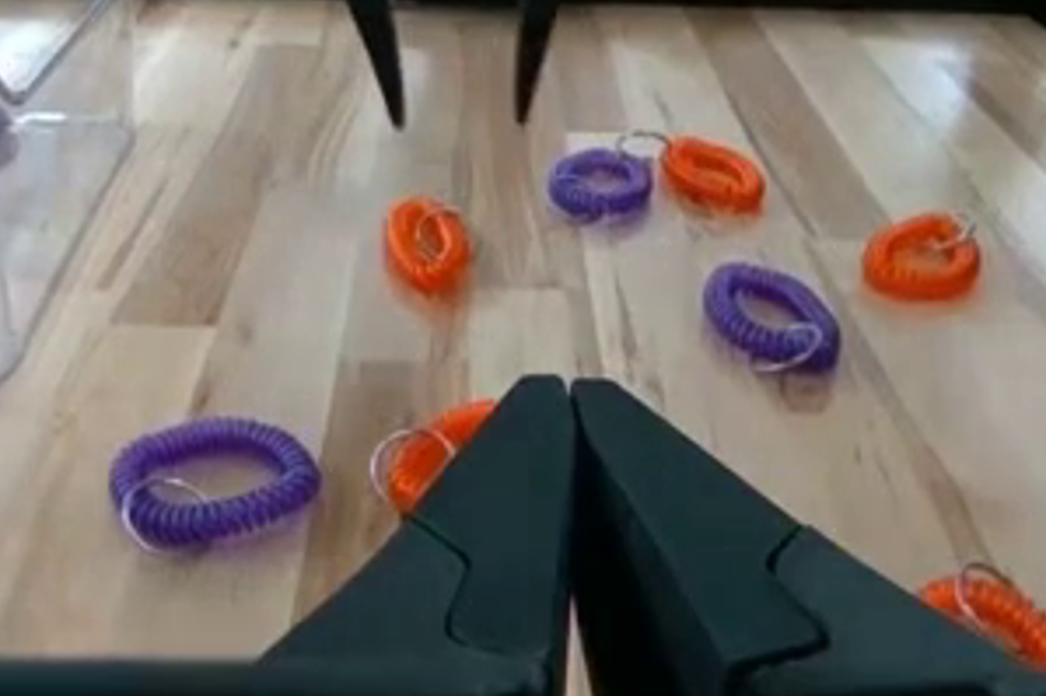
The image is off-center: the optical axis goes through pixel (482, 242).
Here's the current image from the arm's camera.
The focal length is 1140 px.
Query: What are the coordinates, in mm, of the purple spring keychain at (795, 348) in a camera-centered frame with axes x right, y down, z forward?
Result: [103, 34, 374]
